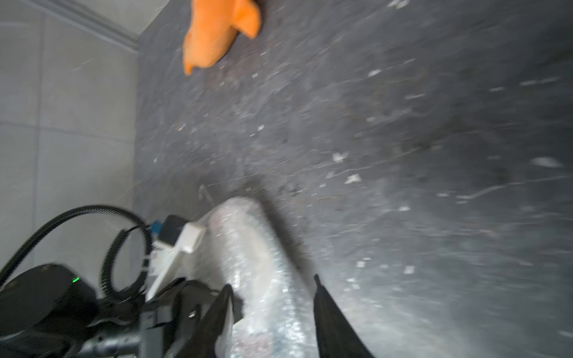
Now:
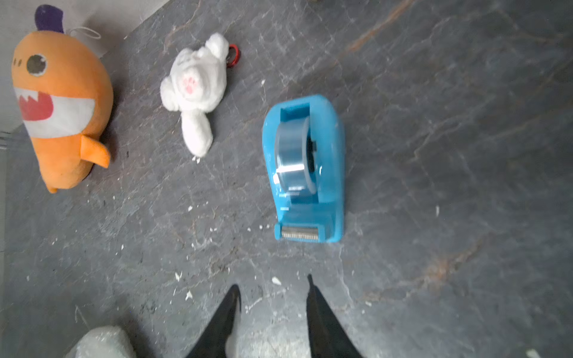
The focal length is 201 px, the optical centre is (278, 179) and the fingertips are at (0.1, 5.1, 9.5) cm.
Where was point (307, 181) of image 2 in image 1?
out of view
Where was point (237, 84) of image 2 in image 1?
out of view
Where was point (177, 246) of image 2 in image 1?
[342, 122]
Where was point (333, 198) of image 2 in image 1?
out of view
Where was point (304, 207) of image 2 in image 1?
out of view
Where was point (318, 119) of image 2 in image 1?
out of view
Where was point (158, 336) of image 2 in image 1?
[298, 219]
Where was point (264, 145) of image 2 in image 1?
out of view
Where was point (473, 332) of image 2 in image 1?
out of view
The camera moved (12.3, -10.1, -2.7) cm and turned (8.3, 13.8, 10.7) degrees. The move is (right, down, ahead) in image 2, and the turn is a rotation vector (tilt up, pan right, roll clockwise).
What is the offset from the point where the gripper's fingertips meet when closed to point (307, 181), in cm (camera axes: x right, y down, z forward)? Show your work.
Same point in image 1: out of view, so can't triangulate
Estimated depth ≈ 12.7 cm
Right of the camera = (x − centre x) × depth ÷ focal length = (307 − 278) × 12.7 ÷ 201 = 1.8 cm
Down from the camera = (y − centre y) × depth ÷ focal length = (181 − 179) × 12.7 ÷ 201 = 0.1 cm
Offset = (right, down, depth) − fingertips = (1.8, 0.1, 12.7) − (0.1, 5.1, 9.5) = (1.7, -5.0, 3.2) cm
Is that point where the fingertips would close? no
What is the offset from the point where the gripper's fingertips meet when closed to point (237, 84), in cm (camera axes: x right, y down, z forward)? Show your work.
Same point in image 1: out of view, so can't triangulate
Estimated depth ≈ 21.1 cm
Right of the camera ≈ -4.2 cm
Down from the camera ≈ -9.3 cm
Offset = (right, down, depth) − fingertips = (-4.2, -9.3, 21.1) − (0.1, 5.1, 9.5) = (-4.3, -14.4, 11.6) cm
Is that point where the fingertips would close? no
